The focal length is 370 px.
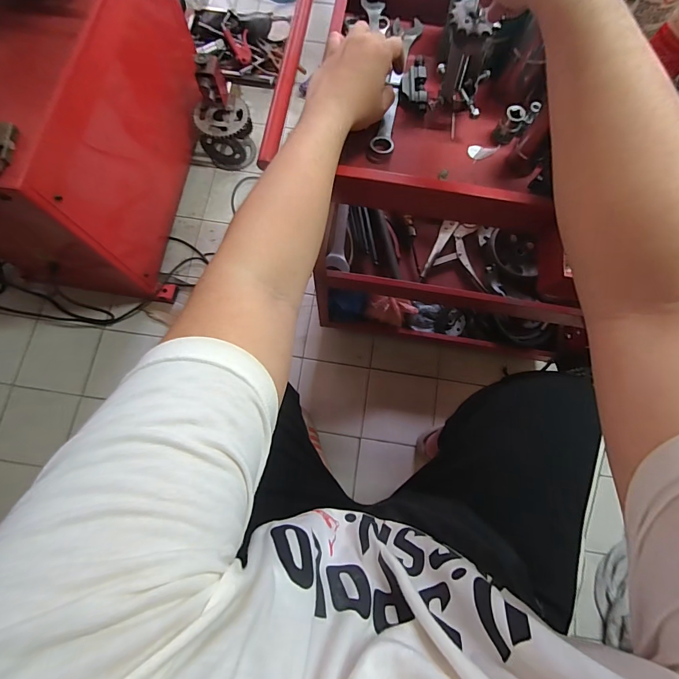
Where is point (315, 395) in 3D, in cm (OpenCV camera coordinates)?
(-6.9, 16.1, 107.9)

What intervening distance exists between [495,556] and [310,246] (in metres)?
0.386

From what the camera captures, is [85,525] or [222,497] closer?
[85,525]

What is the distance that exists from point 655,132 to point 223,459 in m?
0.334

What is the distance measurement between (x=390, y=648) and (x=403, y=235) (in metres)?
0.713

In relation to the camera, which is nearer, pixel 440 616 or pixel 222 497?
pixel 222 497

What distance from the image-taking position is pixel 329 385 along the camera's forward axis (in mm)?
1087

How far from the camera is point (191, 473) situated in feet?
0.639

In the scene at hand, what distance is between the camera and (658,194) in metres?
0.234

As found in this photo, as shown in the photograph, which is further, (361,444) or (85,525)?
(361,444)

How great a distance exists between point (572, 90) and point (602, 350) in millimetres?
188

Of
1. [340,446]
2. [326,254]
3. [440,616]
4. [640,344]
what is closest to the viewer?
[640,344]

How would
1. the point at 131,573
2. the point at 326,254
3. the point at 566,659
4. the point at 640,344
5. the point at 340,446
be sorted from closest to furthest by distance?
the point at 131,573
the point at 566,659
the point at 640,344
the point at 326,254
the point at 340,446

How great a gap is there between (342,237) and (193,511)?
0.669 metres

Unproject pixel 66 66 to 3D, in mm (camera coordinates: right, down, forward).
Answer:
(-549, -549, 753)

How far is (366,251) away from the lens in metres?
0.774

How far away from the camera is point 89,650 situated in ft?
0.432

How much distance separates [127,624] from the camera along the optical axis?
142 millimetres

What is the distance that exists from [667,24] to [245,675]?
2.574 ft

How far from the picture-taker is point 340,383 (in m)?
1.094

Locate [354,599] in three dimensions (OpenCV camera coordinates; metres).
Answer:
(0.010, 0.185, 0.265)

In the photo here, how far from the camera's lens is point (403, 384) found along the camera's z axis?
3.648 ft

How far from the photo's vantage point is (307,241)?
0.333m
